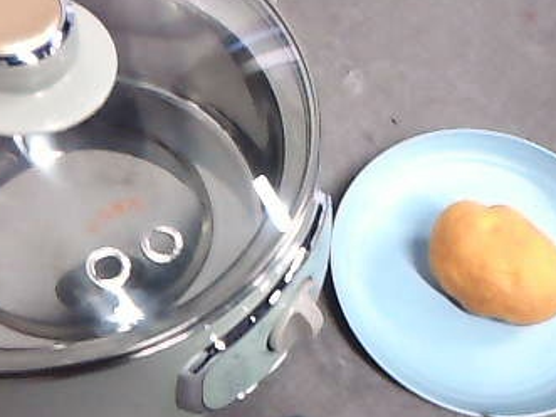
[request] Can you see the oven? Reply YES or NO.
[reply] NO.
[request] In this image, which is closer: the plate located at (393, 219) or pixel (276, 96)? Answer in a sentence.
[reply] Between the plate located at (393, 219) and pixel (276, 96), the one that comes first in depth is pixel (276, 96).
